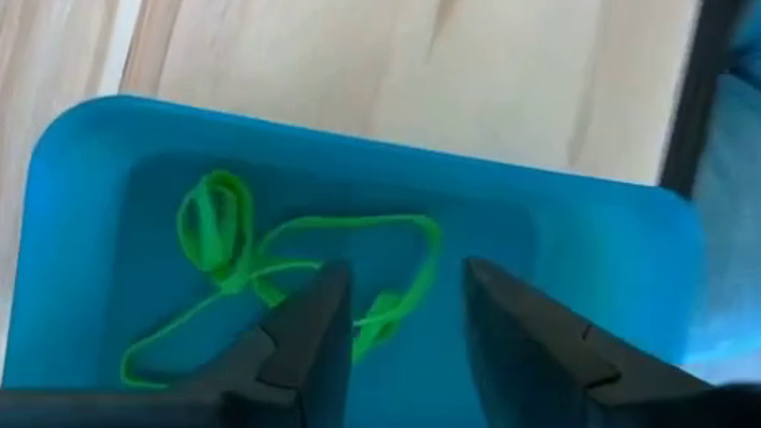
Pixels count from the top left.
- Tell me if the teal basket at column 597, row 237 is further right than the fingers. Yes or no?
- Yes.
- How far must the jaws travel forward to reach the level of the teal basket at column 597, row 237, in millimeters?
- Estimated 87 mm.
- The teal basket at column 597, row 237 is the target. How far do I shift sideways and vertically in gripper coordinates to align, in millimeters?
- You'd move 77 mm right and 30 mm down.
